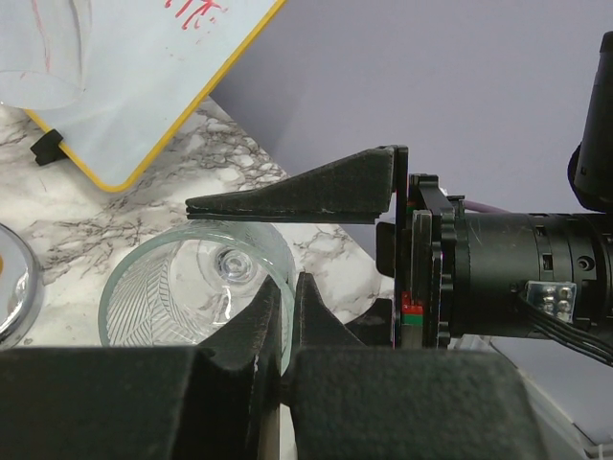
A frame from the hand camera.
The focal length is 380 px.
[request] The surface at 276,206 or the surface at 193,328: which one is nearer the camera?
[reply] The surface at 276,206.
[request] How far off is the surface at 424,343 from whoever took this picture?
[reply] 14.3 centimetres.
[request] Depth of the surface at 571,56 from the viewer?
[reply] 35.7 centimetres.
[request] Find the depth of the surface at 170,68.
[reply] 36.3 centimetres.
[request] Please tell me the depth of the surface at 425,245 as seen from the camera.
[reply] 13.8 centimetres.
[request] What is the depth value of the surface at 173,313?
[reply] 17.0 centimetres.
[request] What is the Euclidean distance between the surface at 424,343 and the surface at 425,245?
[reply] 3.8 centimetres.
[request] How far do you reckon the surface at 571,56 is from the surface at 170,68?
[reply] 38.7 centimetres.
